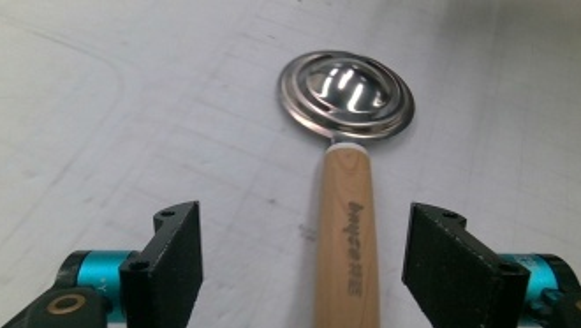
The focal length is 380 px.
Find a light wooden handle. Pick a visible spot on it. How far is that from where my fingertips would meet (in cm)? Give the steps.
Where the fingertips would meet: pixel (300, 236), depth ≈ 11.4 cm
Light wooden handle: pixel (345, 297), depth ≈ 13.1 cm
Ahead = object depth - fingertip depth = 13.1 - 11.4 = 1.7 cm
Right of the fingertips ≈ 1.7 cm
Down from the fingertips ≈ 2.2 cm
Total distance = sqrt(ahead^2 + right^2 + down^2) = sqrt(1.7^2 + 1.7^2 + 2.2^2) = 3.3 cm
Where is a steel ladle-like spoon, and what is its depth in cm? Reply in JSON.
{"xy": [345, 97], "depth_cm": 20.1}
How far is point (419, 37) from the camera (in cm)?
24.0
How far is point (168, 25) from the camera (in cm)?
22.6
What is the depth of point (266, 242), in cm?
16.5
